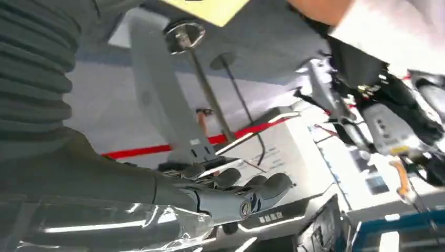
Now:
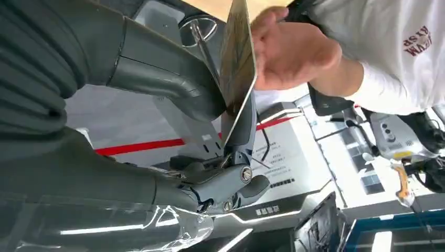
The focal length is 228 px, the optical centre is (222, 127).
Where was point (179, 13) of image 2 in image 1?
[163, 20]
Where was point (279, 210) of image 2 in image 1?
[282, 216]
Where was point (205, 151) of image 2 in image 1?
[193, 157]
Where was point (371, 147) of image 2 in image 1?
[368, 145]
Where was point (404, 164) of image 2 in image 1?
[402, 160]
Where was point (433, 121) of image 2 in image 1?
[427, 112]
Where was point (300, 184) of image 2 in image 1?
[302, 188]
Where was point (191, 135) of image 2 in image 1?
[178, 140]
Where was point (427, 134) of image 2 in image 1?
[422, 127]
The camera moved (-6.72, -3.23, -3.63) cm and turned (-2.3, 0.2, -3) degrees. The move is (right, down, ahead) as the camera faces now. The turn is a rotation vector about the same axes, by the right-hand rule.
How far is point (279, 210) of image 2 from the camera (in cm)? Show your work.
In image 1: (282, 216)
Lens distortion: small
With the camera's turn undone = (282, 216) rotated by (2.3, -0.2, 3) degrees = (276, 208)
Shift in x = 276 - 279 = -3 px, too small to triangulate
Depth ≈ 485.4 cm
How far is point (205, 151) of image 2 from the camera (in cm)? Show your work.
In image 1: (193, 157)
Lens distortion: small
With the camera's turn undone = (193, 157) rotated by (2.3, -0.2, 3) degrees = (191, 146)
Shift in x = 191 - 205 = -14 px
Pixels from centre = 191 - 222 = -31 px
Depth = (focal length · move right - pixels from centre · move ahead) / shift = (228 · (-6.72) - (-31) · (-3.63)) / (-14) = (-1532.16 - 112.53) / (-14) = -1644.69 / (-14) = 117.5 cm
